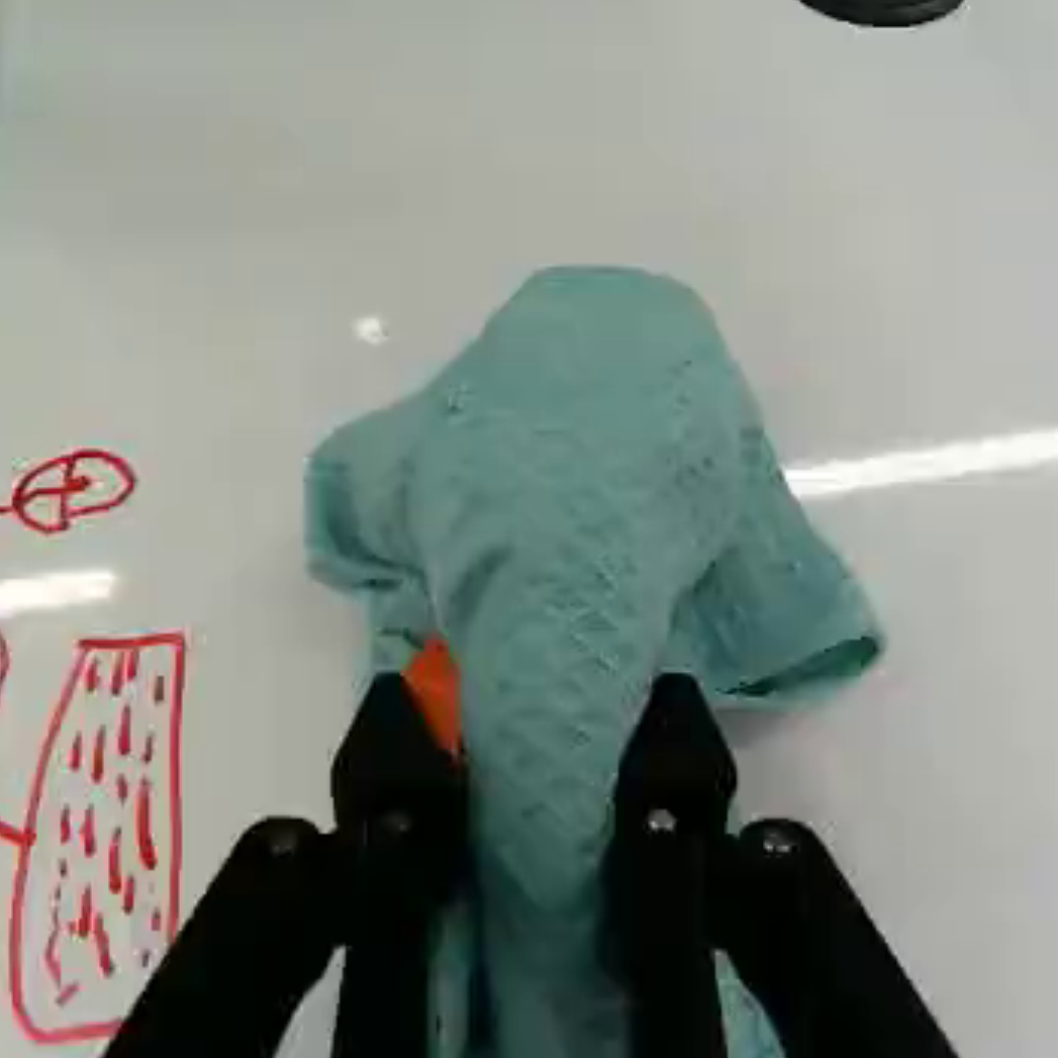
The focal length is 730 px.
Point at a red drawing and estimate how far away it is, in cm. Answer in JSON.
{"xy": [95, 892], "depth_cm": 18.6}
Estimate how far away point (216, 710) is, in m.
0.205
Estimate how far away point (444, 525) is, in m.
0.131
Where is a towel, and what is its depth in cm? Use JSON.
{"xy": [574, 513], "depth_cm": 12.6}
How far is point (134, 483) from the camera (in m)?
0.233
